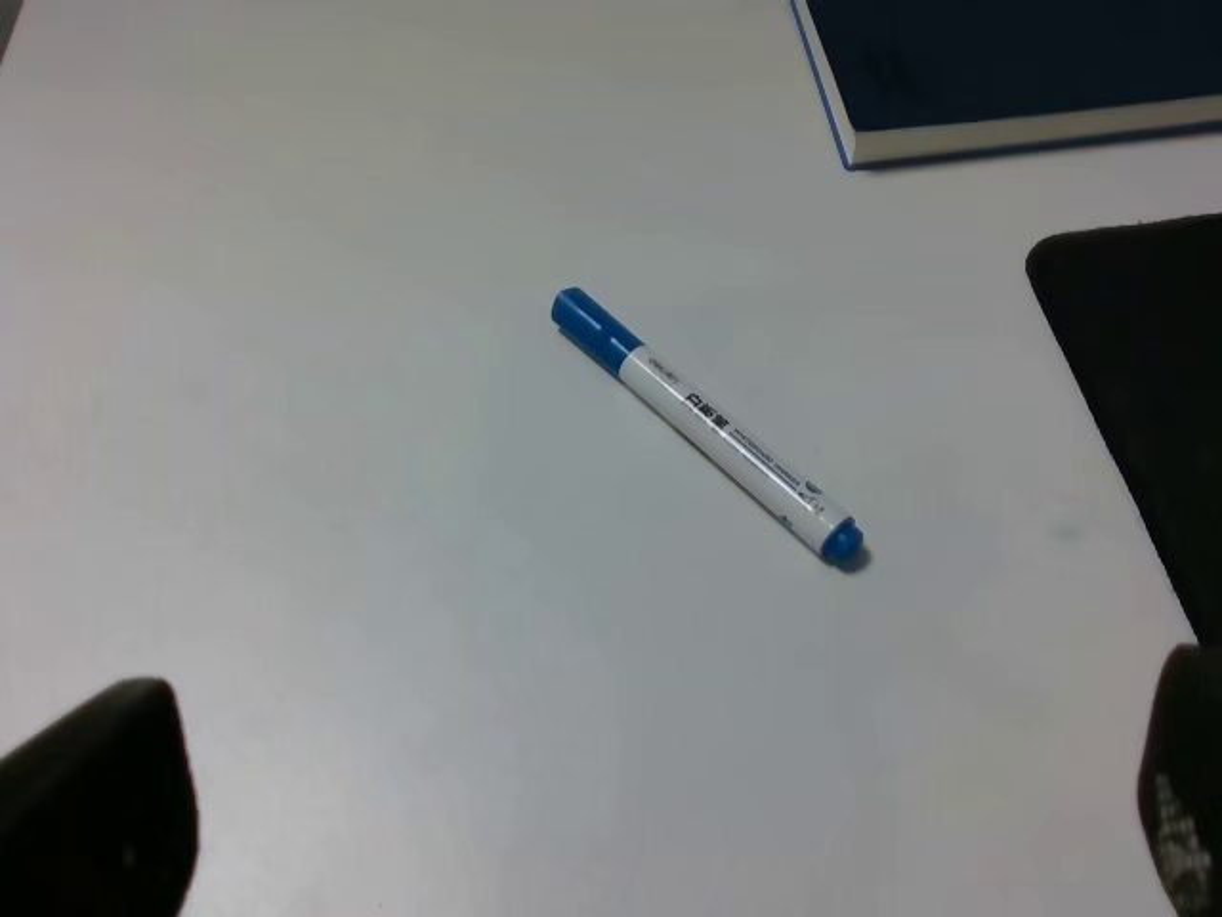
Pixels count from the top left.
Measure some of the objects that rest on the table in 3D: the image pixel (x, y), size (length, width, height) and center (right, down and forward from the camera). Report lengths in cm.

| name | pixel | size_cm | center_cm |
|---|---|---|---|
| blue whiteboard marker | [825, 528] | [13.6, 1.4, 1.5] | [2.9, -1.1, 39.0] |

